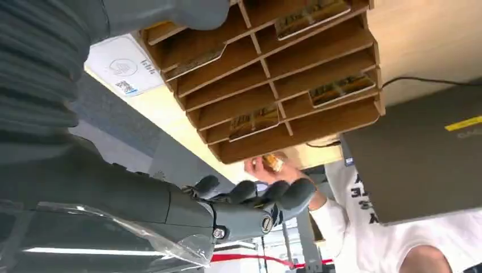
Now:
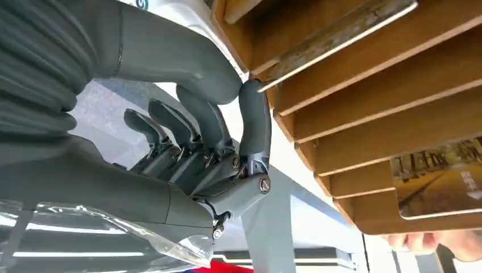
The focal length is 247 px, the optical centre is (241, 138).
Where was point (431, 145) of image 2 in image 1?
[245, 112]
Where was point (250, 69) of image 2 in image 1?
[161, 68]
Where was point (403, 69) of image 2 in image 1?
[236, 76]
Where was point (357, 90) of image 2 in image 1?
[217, 85]
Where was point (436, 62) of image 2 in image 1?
[247, 75]
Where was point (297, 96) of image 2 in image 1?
[186, 86]
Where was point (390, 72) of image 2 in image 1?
[231, 77]
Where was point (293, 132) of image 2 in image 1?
[184, 105]
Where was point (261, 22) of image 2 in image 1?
[168, 43]
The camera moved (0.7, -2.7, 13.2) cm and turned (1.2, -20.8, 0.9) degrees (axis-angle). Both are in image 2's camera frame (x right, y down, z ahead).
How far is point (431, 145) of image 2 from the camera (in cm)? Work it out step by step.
Match in image 1: (245, 112)
Lens distortion: small
Without the rotation = (245, 112) rotated by (-1.2, 20.8, -0.9) degrees = (339, 115)
Disparity in x = 339 - 431 = -92 px
Pixels from centre = 339 - 241 = 98 px
Depth = (focal length * move right - pixels from centre * move ahead) / disparity = (247 * 0.7 - 98 * 13.2) / (-92) = (172.9 - 1293.6) / (-92) = -1120.7 / (-92) = 12.2 cm
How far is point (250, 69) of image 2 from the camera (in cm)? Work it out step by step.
Match in image 1: (161, 68)
Lens distortion: small
Without the rotation = (161, 68) rotated by (-1.2, 20.8, -0.9) degrees = (253, 77)
Disparity in y = 77 - 69 = 8 px, too small to triangulate
Depth ≈ 13.2 cm
